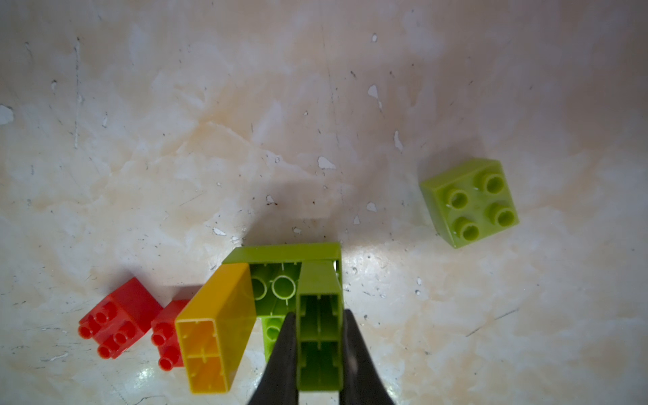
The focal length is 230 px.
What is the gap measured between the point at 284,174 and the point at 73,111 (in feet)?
0.434

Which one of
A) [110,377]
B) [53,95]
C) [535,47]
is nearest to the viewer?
[535,47]

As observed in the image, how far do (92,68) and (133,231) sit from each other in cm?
9.2

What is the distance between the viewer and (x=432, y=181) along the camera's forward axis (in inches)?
4.76

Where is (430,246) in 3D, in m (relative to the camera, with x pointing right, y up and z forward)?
(0.067, -0.028, 0.134)

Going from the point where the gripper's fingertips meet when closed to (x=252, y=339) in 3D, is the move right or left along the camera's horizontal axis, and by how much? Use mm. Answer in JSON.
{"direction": "left", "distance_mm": 44}

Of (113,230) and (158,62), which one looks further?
(113,230)

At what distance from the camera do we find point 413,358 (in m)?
0.149

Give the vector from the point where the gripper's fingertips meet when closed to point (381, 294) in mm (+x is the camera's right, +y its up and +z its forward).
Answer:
(40, -7, 47)

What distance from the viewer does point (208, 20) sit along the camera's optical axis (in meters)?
0.120

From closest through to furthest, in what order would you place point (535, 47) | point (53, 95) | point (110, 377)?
point (535, 47) < point (53, 95) < point (110, 377)

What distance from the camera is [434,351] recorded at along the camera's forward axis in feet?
0.482

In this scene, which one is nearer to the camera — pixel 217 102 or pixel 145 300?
pixel 217 102

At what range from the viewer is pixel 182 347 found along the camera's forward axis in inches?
3.22

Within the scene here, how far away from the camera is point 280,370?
6.1 cm

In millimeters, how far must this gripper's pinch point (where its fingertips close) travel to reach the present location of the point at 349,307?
57

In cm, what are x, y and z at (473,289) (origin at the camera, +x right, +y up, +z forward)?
(9.5, -5.4, 13.7)

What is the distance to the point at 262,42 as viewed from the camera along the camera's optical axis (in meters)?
0.120

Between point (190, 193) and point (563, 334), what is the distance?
241mm

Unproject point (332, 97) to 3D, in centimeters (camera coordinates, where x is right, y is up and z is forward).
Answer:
(0.9, 4.9, 12.2)

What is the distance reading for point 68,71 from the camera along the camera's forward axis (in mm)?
131

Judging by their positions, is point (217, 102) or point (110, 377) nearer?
point (217, 102)

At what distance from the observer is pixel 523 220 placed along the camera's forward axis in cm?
12.7

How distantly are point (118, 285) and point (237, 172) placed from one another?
0.383 feet

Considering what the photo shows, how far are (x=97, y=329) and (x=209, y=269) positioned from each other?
73 millimetres

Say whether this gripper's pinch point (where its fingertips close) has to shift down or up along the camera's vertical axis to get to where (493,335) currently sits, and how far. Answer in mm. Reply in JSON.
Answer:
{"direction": "down", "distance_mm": 32}

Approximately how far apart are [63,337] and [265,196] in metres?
0.191
